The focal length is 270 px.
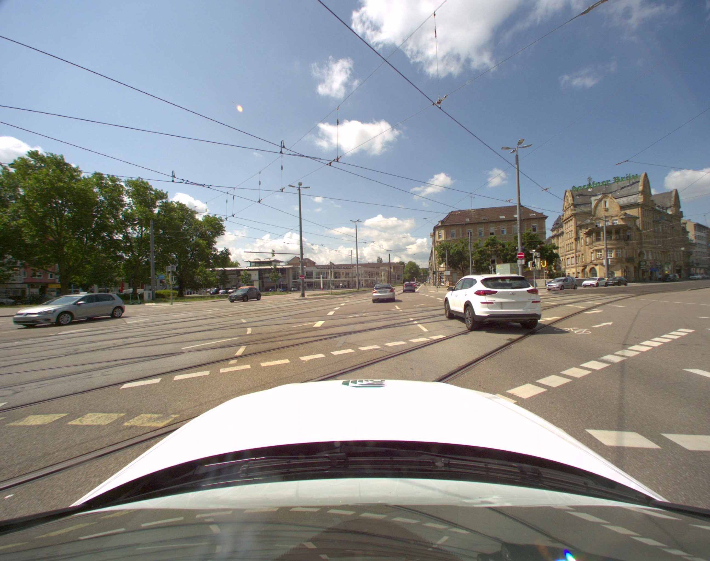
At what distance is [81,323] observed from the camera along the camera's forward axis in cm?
1307

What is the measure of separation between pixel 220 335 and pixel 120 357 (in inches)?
96.5

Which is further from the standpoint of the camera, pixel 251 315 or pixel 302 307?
pixel 302 307

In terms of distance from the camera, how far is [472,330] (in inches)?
295

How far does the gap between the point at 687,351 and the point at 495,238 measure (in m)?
56.7

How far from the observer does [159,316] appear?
15.0 metres

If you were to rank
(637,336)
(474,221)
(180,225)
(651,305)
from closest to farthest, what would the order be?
(637,336) < (651,305) < (180,225) < (474,221)

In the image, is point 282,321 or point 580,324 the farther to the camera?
point 282,321

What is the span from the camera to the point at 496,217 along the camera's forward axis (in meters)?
64.5

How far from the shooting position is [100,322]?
13.0 m

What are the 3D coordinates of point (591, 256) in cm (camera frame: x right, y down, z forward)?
(5588, -535, 6408)

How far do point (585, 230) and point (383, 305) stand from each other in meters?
73.7

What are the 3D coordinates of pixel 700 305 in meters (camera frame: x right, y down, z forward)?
(15.86, 1.21, 12.35)

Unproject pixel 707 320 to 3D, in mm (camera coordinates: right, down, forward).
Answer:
(11018, 1306, 8423)

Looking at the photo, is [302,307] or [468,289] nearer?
[468,289]

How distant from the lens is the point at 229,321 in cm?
1136

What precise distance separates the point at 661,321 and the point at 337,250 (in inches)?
1112

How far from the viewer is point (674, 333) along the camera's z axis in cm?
676

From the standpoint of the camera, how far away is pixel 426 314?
38.5 feet

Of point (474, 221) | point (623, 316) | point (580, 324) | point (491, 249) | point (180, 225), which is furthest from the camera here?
point (474, 221)

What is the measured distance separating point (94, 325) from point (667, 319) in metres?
22.2

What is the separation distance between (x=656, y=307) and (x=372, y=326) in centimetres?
1337

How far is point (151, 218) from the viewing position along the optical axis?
135 ft
